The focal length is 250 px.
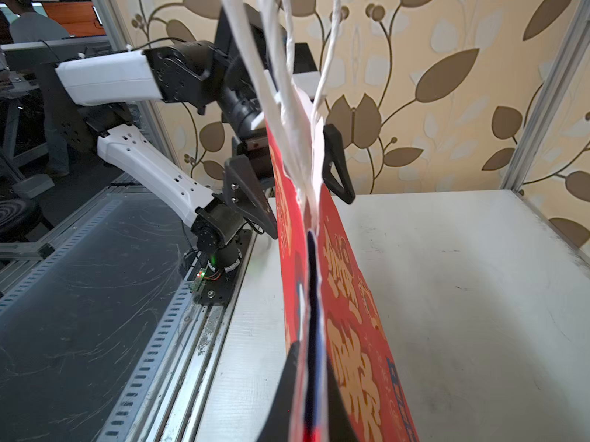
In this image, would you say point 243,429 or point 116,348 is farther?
point 116,348

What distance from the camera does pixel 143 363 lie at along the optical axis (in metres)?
0.422

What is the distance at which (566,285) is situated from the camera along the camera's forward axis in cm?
42.3

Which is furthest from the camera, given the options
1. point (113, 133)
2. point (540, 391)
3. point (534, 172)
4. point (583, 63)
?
point (534, 172)

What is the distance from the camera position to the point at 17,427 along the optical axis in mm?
379

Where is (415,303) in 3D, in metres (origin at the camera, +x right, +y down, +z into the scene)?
(0.217, 0.138, 0.437)

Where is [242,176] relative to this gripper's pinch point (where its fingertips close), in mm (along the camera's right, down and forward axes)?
(-57, -91, 155)

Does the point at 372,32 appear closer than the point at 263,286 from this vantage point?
No

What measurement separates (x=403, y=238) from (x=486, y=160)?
0.375 metres

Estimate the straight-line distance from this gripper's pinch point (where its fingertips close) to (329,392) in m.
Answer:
0.032

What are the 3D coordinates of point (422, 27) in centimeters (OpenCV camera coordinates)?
(28.3, -40.3, 52.9)

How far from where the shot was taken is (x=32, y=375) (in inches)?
17.02

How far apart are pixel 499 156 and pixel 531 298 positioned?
16.51 inches

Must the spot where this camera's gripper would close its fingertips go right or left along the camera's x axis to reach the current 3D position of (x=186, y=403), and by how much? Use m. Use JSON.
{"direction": "left", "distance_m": 0.161}

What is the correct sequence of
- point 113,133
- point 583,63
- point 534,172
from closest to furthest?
point 113,133 → point 583,63 → point 534,172

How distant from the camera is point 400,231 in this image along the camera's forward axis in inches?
22.74

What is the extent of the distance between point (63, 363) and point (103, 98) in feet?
1.341

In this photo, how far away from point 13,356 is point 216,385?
37.9 centimetres

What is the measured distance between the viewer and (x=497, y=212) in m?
0.587

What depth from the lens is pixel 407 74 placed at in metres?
0.585

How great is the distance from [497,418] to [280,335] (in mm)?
311

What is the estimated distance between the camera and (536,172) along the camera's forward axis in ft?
1.961

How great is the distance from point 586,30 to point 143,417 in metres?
1.028

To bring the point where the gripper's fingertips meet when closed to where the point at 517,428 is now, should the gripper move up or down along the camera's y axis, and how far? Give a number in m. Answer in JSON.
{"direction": "down", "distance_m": 0.191}

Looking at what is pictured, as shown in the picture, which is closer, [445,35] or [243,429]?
[243,429]

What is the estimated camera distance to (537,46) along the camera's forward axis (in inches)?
20.44

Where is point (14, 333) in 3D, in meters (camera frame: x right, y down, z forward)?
(-0.523, 0.196, 0.498)
